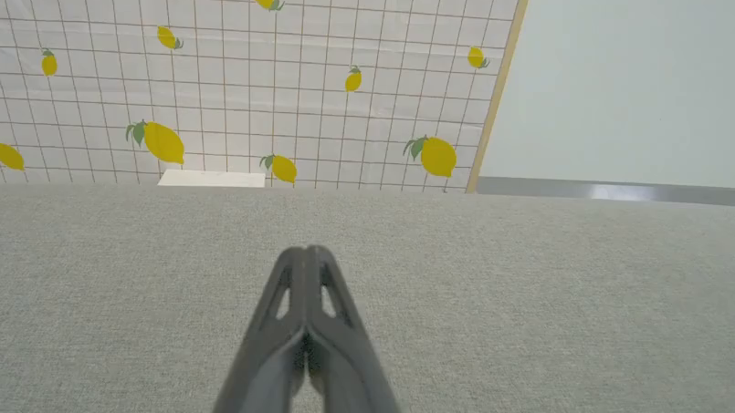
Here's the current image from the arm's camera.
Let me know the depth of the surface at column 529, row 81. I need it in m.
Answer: 1.171
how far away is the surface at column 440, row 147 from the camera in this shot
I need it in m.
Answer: 1.026
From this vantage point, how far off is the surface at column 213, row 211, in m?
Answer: 0.409
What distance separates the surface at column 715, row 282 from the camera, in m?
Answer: 0.406
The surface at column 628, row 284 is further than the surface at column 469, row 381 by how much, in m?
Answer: 0.111
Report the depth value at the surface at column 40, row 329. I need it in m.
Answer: 0.252
